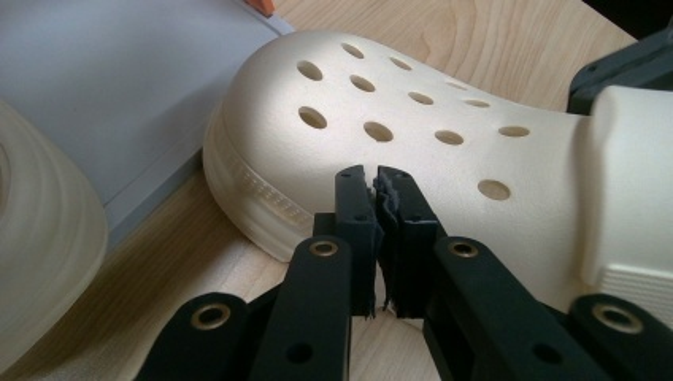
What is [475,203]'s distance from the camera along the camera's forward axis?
0.094m

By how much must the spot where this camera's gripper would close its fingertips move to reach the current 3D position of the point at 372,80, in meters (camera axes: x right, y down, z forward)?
(0.002, -0.039, 0.003)

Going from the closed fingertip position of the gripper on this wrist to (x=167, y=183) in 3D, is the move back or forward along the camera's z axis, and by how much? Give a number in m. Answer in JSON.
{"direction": "forward", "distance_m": 0.036}

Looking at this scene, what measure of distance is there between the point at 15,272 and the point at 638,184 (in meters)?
0.160

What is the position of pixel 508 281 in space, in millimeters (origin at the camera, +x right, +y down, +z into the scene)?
(31, 16, 62)

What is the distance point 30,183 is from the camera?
86 mm

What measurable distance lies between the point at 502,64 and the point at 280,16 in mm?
171

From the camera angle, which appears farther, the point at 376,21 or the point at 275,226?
the point at 376,21

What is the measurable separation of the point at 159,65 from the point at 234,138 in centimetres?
9.2

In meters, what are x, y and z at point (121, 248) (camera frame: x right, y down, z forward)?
(-0.087, 0.023, 0.138)

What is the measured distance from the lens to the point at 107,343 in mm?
124

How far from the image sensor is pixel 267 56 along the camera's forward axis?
4.25 inches

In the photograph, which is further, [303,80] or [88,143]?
[88,143]

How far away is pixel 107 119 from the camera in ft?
0.494

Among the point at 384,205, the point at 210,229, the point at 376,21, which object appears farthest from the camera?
the point at 376,21

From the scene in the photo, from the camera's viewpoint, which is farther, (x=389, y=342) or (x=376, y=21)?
(x=376, y=21)

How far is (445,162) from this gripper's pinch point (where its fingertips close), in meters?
0.027

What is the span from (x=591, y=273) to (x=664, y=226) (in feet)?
0.065

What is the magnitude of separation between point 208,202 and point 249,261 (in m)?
0.033

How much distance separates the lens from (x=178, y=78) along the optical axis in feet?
0.552

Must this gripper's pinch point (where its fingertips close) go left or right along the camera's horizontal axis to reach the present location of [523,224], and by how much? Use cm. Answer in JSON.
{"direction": "right", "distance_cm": 3.9}

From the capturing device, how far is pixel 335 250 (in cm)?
7.1

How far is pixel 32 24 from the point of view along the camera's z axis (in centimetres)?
15.9

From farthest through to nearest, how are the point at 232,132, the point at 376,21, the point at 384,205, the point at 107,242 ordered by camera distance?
the point at 376,21, the point at 107,242, the point at 232,132, the point at 384,205

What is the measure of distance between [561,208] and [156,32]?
196mm

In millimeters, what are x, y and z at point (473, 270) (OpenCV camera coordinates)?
(26, 15, 65)

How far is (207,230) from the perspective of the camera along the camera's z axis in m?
0.150
